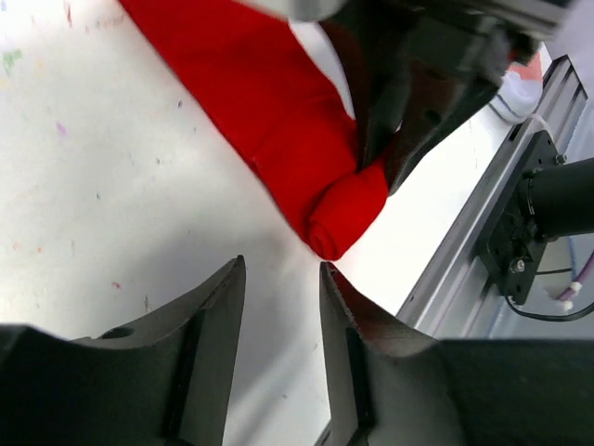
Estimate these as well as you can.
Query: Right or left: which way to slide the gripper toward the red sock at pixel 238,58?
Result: left
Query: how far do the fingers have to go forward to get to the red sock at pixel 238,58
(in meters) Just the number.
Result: 0.101
